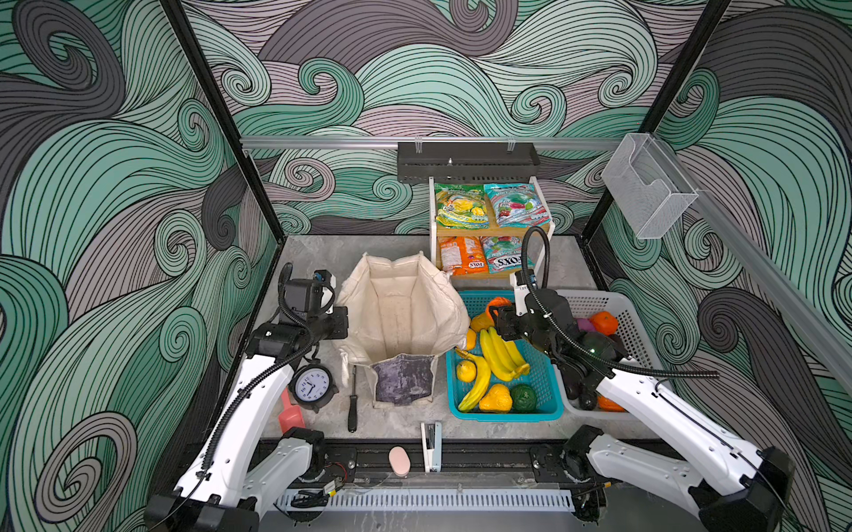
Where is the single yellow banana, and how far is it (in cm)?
(483, 375), 83.2 cm
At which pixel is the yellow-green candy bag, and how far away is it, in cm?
(458, 207), 78.7 cm
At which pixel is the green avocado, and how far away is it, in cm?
(523, 396), 80.0 cm
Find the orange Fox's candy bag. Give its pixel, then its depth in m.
(462, 256), 0.925 m
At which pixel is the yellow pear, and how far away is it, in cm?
(499, 400), 79.0 cm
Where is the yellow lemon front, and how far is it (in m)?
(466, 371), 0.845 m
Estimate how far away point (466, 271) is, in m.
0.913
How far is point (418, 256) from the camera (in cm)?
79.7
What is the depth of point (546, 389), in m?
0.791
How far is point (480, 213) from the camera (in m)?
0.779
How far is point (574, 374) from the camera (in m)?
0.514
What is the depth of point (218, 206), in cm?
90.8
